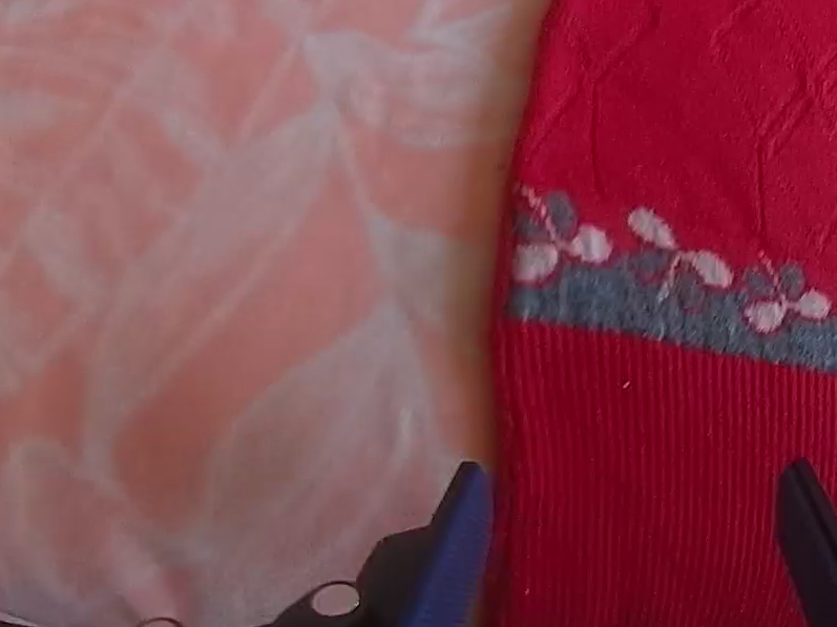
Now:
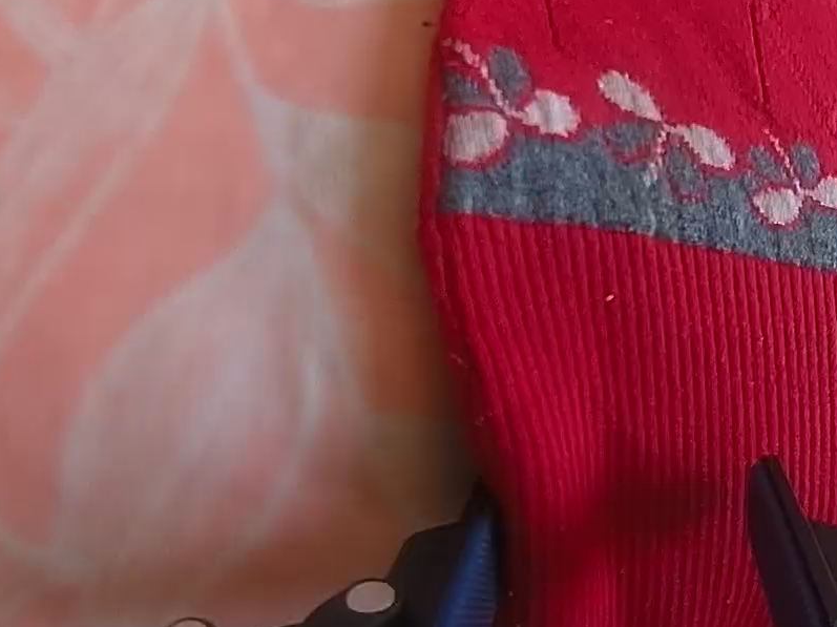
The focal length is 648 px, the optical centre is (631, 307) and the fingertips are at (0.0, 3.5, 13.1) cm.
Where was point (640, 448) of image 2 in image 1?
[641, 497]
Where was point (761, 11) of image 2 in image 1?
[767, 150]
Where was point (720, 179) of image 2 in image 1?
[719, 294]
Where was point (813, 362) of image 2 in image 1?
[782, 441]
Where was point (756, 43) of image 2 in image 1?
[759, 179]
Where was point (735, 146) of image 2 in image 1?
[733, 267]
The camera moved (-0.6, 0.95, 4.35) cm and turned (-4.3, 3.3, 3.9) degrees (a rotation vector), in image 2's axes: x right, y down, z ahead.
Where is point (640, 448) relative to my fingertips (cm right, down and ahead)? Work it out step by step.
Same point in image 1: (641, 497)
Lens distortion: small
With the camera's turn undone = (641, 497) rotated by (4.3, -3.3, -3.9) degrees = (615, 445)
Disparity in x = 615 - 640 = -25 px
Pixels from centre = 615 - 631 = -16 px
Depth = (focal length * move right - pixels from centre * move ahead) / disparity = (648 * (-0.6) - (-16) * 4.35) / (-25) = (-388.8 - (-69.6)) / (-25) = -319.2 / (-25) = 12.8 cm
Right of the camera = (x - centre x) * depth / focal length = (640 - 631) * 12.8 / 648 = 0.2 cm
Down from the camera = (y - centre y) * depth / focal length = (448 - 307) * 12.8 / 648 = 2.8 cm
From the fingertips = (right, down, depth) - fingertips = (0.2, 2.8, 12.8) - (0.0, 3.5, 13.1) = (0.2, -0.7, -0.3) cm
Between the fingers? yes
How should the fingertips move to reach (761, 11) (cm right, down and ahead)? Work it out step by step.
Same point in image 1: (767, 150)
Lens distortion: too large to triangulate
Estimated depth: about 15.2 cm
Right of the camera: about 3.4 cm
Down from the camera: about -7.6 cm
From the fingertips = (right, down, depth) - fingertips = (3.4, -7.6, 15.2) - (0.0, 3.5, 13.1) = (3.4, -11.1, 2.1) cm
Between the fingers? no
